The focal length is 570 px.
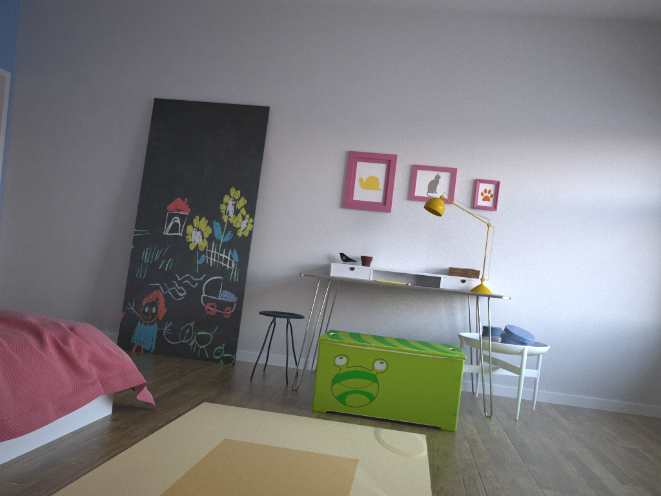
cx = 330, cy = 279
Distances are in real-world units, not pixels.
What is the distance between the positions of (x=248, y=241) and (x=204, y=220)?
39 centimetres

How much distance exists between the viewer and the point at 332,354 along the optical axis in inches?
125

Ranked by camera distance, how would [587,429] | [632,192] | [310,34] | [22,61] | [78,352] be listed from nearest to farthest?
[78,352], [587,429], [632,192], [310,34], [22,61]

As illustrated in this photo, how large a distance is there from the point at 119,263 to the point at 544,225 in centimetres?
335

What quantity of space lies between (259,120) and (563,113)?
2280 mm

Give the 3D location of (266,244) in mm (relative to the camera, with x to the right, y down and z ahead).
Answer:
(-507, -276, 4514)

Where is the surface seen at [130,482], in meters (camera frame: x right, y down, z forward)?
(-0.69, 0.69, 1.95)

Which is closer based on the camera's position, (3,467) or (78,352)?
(3,467)

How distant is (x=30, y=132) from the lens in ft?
15.7

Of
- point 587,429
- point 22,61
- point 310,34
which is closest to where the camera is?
point 587,429

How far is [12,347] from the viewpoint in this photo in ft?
6.77

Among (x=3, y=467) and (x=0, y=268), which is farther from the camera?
(x=0, y=268)

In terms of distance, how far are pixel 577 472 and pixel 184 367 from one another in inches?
102

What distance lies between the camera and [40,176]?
15.7 ft

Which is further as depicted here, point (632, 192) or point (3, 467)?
point (632, 192)

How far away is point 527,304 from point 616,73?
5.88ft

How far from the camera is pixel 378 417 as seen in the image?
124 inches

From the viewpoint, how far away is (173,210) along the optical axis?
14.7 ft

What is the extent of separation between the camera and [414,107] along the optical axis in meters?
4.35

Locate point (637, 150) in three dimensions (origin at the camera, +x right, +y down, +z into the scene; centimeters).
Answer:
(222, -93, 413)

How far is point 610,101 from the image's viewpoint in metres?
4.16

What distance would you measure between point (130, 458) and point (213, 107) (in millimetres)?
3126

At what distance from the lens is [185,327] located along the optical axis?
439cm
